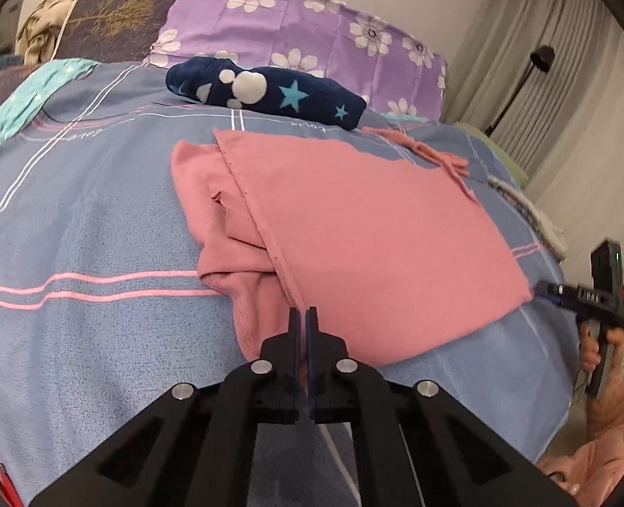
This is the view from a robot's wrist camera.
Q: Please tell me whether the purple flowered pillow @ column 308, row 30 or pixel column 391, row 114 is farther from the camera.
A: pixel column 391, row 114
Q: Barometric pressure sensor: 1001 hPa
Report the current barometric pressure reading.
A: 1001 hPa
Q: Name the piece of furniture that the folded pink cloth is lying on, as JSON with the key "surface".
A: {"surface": "bed"}
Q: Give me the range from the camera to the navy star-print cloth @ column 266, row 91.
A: 382 mm
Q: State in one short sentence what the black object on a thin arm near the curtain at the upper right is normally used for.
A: It looks like a lamp, which is normally used to give light.
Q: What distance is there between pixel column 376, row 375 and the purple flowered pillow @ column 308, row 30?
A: 1220 mm
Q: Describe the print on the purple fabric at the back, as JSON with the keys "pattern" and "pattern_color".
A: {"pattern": "flowers", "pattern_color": "white"}
